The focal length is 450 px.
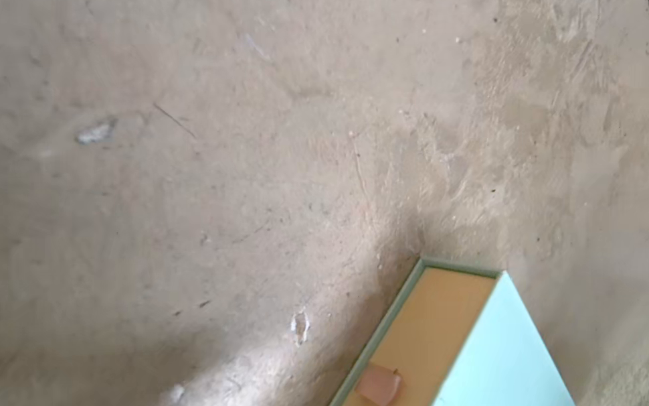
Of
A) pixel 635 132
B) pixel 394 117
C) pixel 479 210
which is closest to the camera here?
pixel 394 117

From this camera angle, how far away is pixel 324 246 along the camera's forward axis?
0.139m

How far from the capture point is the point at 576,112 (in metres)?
0.230

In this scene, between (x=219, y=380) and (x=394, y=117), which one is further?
(x=394, y=117)

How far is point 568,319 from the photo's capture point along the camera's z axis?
0.239 m

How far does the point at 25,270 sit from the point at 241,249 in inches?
1.84

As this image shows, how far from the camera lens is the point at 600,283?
26.2 centimetres

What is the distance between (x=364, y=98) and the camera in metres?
0.146

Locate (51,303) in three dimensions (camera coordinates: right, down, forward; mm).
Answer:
(-57, 20, 98)

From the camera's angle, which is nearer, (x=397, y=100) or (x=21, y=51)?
(x=21, y=51)

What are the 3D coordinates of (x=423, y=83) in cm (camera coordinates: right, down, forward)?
(3.5, -3.8, 16.2)

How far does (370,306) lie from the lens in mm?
150

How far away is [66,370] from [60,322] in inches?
0.39

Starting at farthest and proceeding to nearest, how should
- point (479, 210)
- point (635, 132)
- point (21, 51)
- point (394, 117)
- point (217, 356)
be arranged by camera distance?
1. point (635, 132)
2. point (479, 210)
3. point (394, 117)
4. point (217, 356)
5. point (21, 51)

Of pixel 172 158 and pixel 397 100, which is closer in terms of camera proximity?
pixel 172 158

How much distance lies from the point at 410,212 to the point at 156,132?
0.285ft

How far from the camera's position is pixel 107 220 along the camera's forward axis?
0.343 ft

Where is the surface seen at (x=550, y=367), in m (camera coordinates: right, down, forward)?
(0.084, 0.057, 0.154)

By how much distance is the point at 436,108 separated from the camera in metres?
0.166

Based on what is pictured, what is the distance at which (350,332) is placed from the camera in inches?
5.72

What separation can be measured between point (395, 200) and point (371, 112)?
0.029 meters

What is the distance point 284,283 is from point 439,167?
7.5 centimetres
